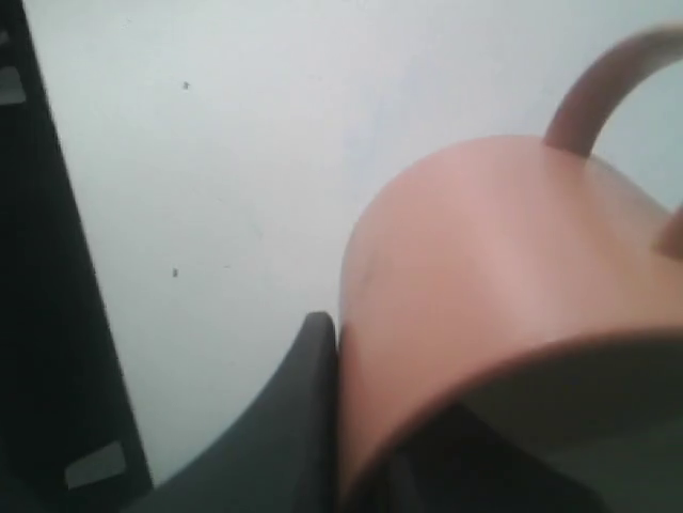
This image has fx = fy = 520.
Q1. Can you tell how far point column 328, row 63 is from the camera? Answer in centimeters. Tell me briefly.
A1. The range from the camera to point column 328, row 63 is 26.8 cm.

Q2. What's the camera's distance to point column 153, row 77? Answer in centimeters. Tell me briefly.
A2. Point column 153, row 77 has a depth from the camera of 27.6 cm.

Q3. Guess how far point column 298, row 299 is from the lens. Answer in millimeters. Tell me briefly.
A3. Looking through the camera, point column 298, row 299 is about 262 mm away.

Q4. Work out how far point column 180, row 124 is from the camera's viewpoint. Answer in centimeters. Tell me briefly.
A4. From where the picture was taken, point column 180, row 124 is about 27.3 cm away.

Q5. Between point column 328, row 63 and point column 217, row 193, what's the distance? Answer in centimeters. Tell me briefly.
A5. From point column 328, row 63 to point column 217, row 193 it is 8.7 cm.

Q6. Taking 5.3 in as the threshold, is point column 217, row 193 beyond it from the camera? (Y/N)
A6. Y

